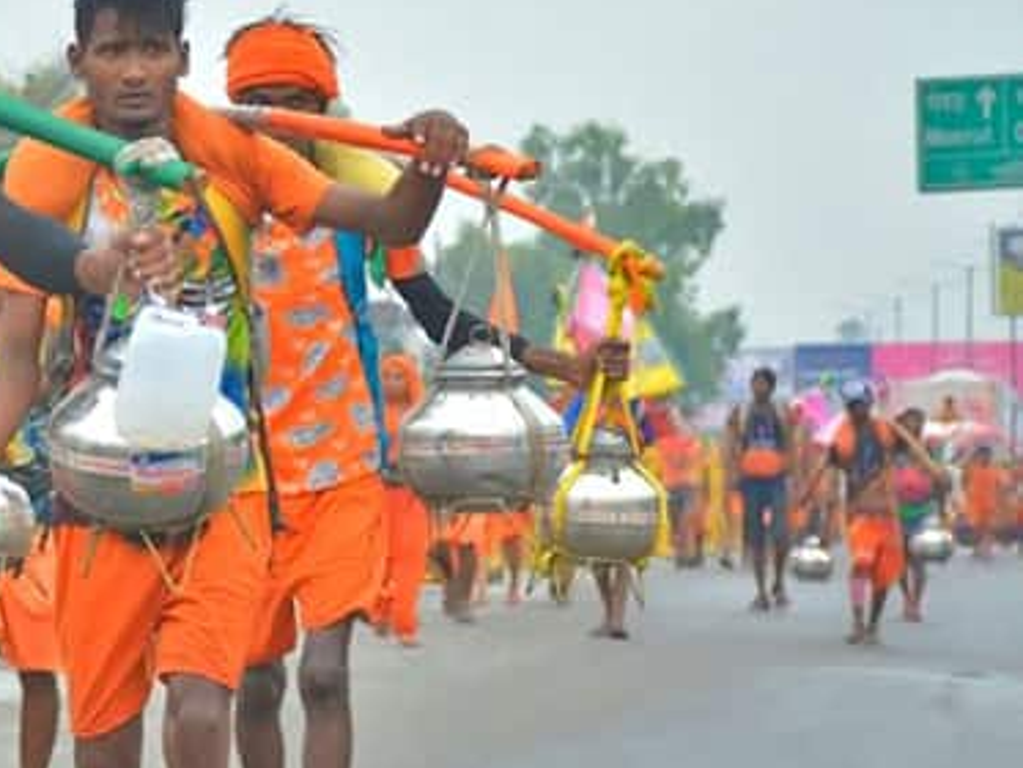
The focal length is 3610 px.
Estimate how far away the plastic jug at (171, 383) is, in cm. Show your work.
Opposite edges: (159, 299), (159, 449)
True span: about 22.7 cm
Span in the image = 449 - 299 = 150 px
Depth = focal length * true span / span in the image = 3610 * 22.7 / 150 = 546.3 cm
